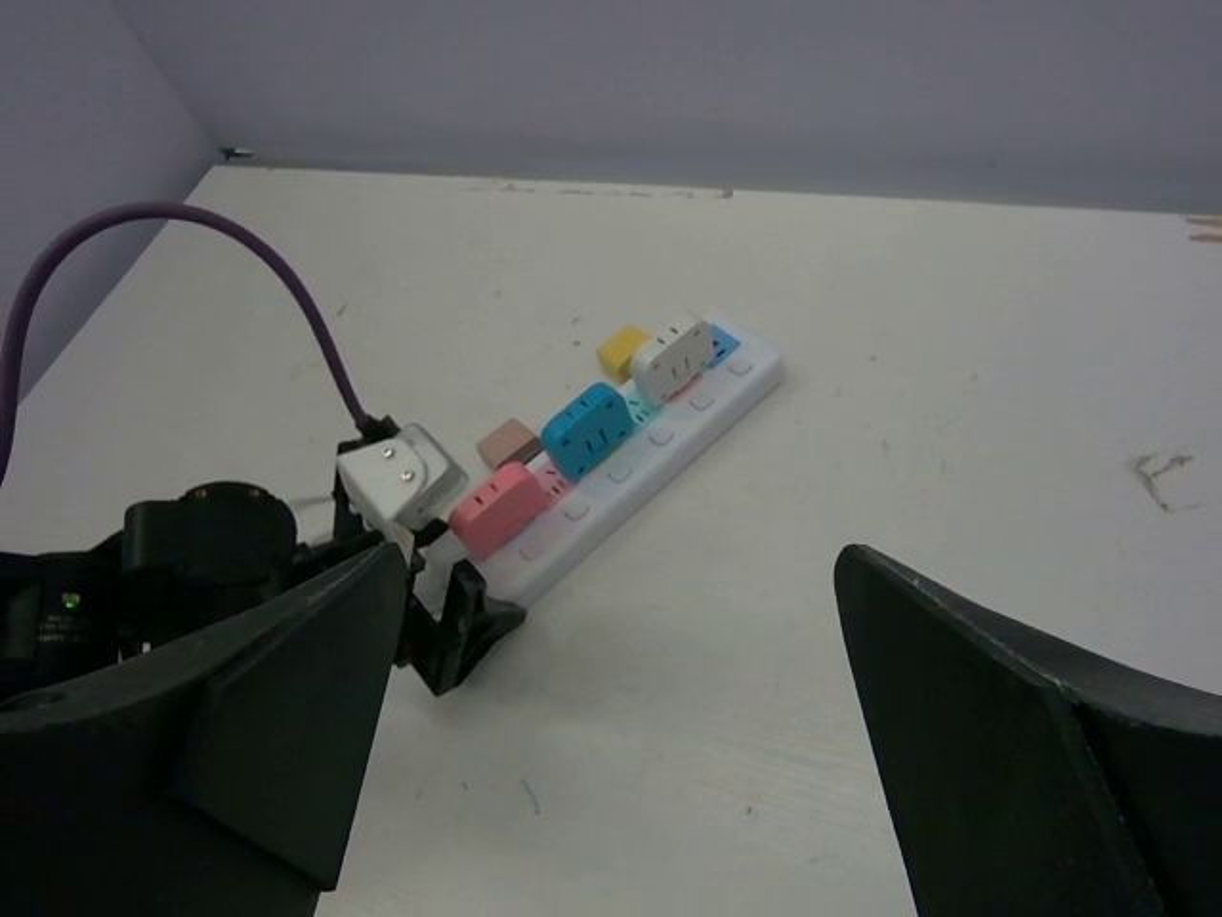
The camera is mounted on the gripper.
Which of the pink plug at (510, 497) or the white plug at (676, 354) has the larger y coordinate if y increases upward in the image?
=> the white plug
If you index the photo as a matrix with rows counted from the top, does the yellow cube at (613, 352) sit in a later row than the pink plug at (510, 497)?
=> no
